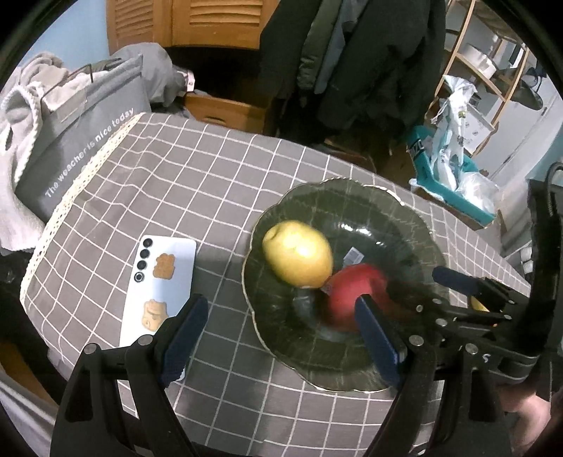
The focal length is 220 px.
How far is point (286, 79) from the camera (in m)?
0.429
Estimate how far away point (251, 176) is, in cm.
29.3
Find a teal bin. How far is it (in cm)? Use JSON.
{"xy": [425, 178], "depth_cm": 43.4}
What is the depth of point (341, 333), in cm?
21.3
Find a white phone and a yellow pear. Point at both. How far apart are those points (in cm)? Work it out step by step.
White phone: at (159, 288), depth: about 19.9 cm
Yellow pear: at (298, 252), depth: about 19.8 cm
Gap across the image: about 15.0 cm
Depth gap = 19.9 - 19.8 = 0.1 cm
Total distance = sqrt(gap across the image^2 + depth gap^2) = sqrt(15.0^2 + 0.1^2) = 15.0 cm
